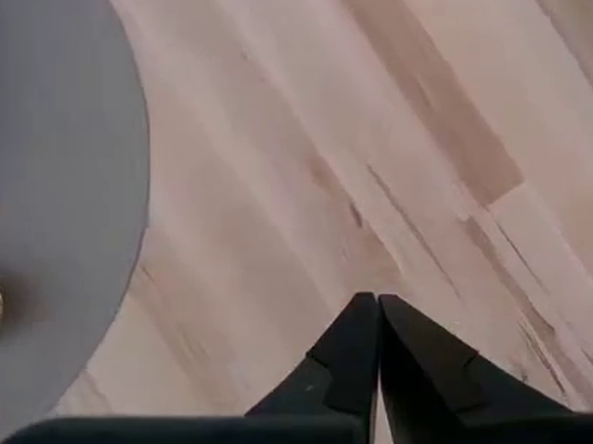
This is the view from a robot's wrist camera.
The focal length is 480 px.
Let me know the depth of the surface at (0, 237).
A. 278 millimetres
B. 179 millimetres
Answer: A
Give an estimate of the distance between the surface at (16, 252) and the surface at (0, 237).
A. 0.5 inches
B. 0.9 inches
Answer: A
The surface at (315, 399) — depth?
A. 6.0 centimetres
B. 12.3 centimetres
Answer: A
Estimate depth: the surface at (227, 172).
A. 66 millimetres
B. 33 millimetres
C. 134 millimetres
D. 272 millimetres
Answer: D
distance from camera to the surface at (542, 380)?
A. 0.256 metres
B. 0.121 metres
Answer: A
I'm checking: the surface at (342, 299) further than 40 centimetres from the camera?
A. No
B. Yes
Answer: A
